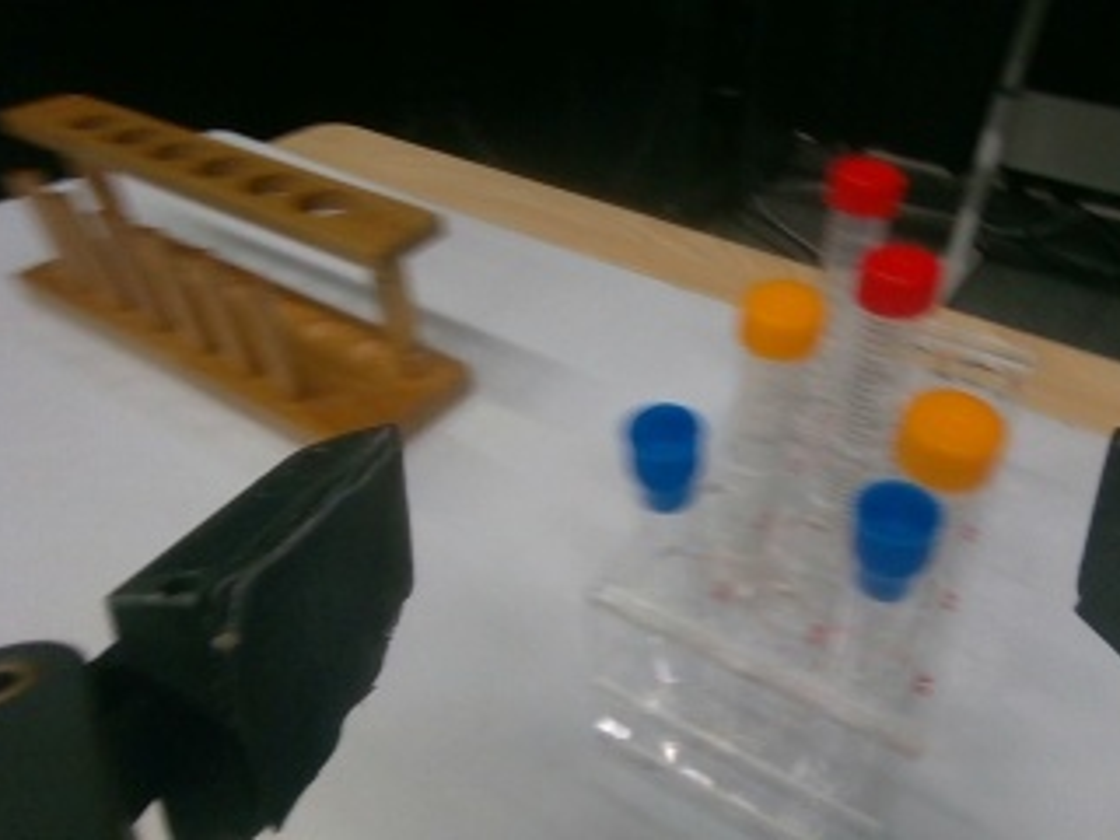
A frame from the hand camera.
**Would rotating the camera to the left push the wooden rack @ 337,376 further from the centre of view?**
no

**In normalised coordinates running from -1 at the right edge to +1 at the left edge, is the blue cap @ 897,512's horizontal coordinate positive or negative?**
negative

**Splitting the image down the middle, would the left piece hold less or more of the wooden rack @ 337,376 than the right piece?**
more

